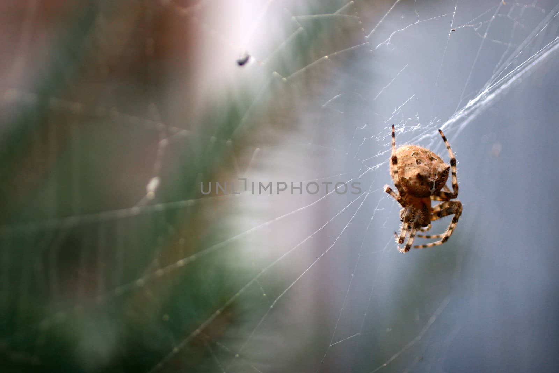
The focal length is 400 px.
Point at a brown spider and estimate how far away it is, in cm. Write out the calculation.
Position in the image: (421, 190)
Edge pixels: (392, 125), (429, 246)
Apparent size = √((429 - 392)² + (246 - 125)²) = 127 px
Actual size ≈ 2.5 cm
Depth = focal length × actual size / apparent size = 400 × 2.5 / 127 = 7.9 cm
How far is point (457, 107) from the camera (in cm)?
9.7
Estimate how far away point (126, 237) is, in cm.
4.1
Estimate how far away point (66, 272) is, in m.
0.04
